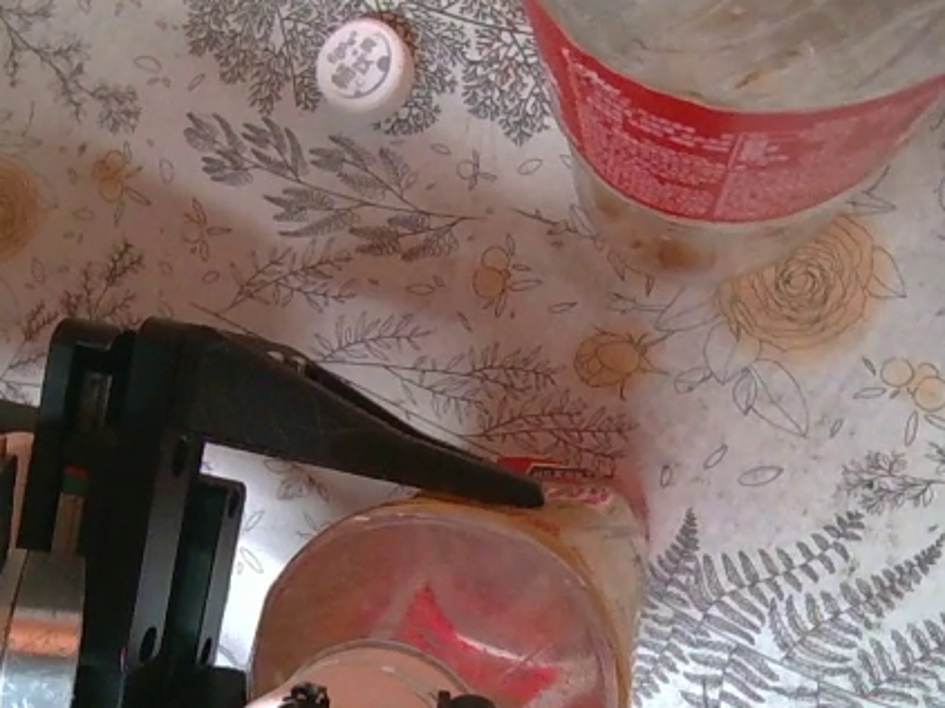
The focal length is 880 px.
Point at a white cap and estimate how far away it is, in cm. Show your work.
Location: (366, 59)
Edges: (322, 47), (411, 91)
Apparent span = √((411 - 322)² + (91 - 47)²) = 99 px
Physical span ≈ 3.1 cm
Distance = focal length · physical span / apparent span = 880 · 3.1 / 99 = 27.6 cm
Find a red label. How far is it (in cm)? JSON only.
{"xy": [688, 160], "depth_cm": 12.2}
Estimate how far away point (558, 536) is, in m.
0.166
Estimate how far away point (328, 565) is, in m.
0.162
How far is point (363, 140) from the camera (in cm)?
28.4
